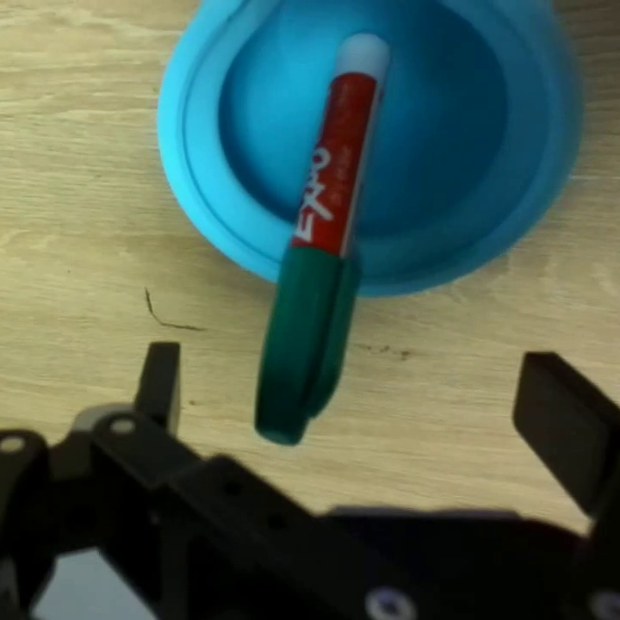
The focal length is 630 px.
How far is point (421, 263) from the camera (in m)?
0.175
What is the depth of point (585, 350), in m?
0.284
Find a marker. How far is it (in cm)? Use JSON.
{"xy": [321, 272], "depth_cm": 15.5}
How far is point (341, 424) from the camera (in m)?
0.361
